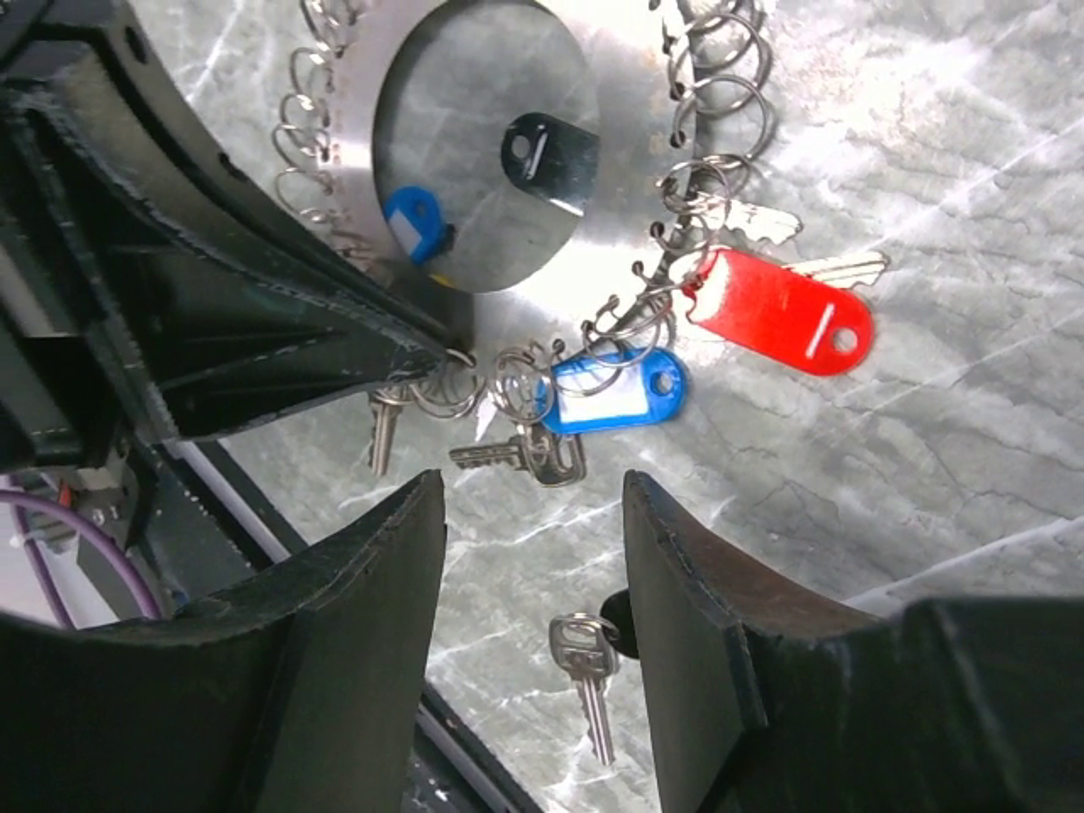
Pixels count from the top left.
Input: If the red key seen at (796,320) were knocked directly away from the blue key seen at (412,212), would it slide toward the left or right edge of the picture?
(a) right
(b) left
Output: a
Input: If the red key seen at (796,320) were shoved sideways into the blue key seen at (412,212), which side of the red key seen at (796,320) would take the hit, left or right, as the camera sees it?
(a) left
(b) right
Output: a
